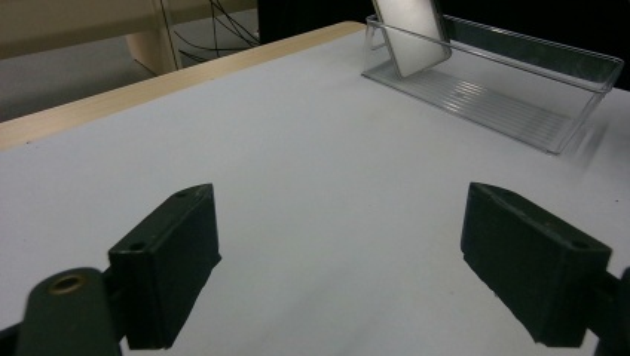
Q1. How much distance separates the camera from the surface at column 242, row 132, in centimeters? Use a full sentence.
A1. The surface at column 242, row 132 has a depth from the camera of 33.0 cm.

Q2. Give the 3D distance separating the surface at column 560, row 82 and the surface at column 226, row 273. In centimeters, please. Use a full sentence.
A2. The distance from the surface at column 560, row 82 to the surface at column 226, row 273 is 35.3 cm.

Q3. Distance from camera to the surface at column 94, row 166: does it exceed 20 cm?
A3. yep

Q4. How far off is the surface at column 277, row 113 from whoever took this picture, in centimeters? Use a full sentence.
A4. In this image, the depth of the surface at column 277, row 113 is roughly 36.3 cm.

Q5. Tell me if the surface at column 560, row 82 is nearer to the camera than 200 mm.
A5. nope

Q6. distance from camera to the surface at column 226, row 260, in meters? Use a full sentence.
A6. The estimated depth of the surface at column 226, row 260 from the camera is 0.218 m.

